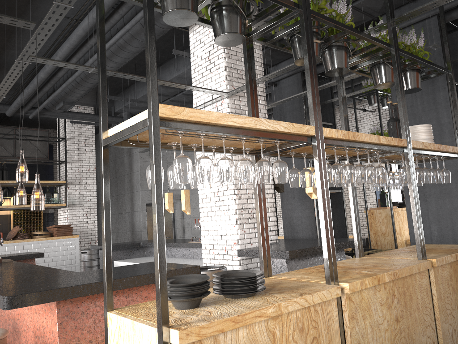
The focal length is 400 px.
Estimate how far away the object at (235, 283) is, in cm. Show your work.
Edges: (213, 282), (264, 280)
Physical size ≈ 30.0 cm
Apparent size = √((264 - 213)² + (282 - 280)²) = 51 px
Depth = focal length × physical size / apparent size = 400 × 30.0 / 51 = 235.3 cm
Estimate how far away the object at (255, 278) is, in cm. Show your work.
Edges: (212, 280), (264, 277)
Physical size ≈ 30.0 cm
Apparent size = √((264 - 212)² + (280 - 277)²) = 52 px
Depth = focal length × physical size / apparent size = 400 × 30.0 / 52 = 230.8 cm
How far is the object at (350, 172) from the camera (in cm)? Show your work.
Edges: (347, 155), (351, 183)
Physical size ≈ 25.1 cm
Apparent size = √((351 - 347)² + (183 - 155)²) = 28 px
Depth = focal length × physical size / apparent size = 400 × 25.1 / 28 = 358.6 cm
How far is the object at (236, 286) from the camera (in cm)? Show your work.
Edges: (213, 288), (264, 282)
Physical size ≈ 30.1 cm
Apparent size = √((264 - 213)² + (288 - 282)²) = 51 px
Depth = focal length × physical size / apparent size = 400 × 30.1 / 51 = 236.1 cm
